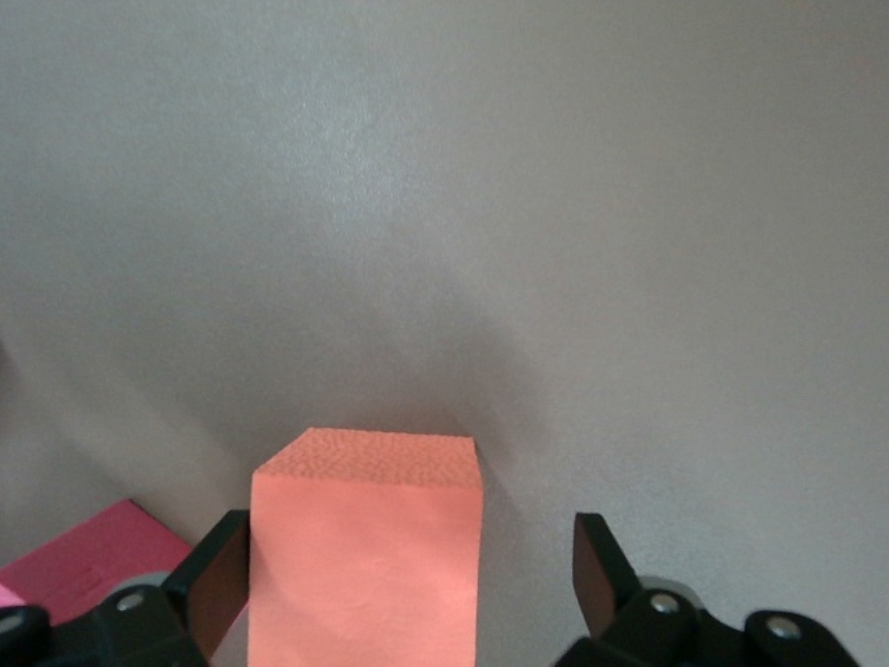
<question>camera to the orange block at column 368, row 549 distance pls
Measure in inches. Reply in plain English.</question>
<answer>The orange block at column 368, row 549 is at a depth of 5 inches.</answer>
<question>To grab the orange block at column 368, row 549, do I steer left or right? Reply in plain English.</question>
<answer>To line up with the orange block at column 368, row 549, the gripper must shift left.</answer>
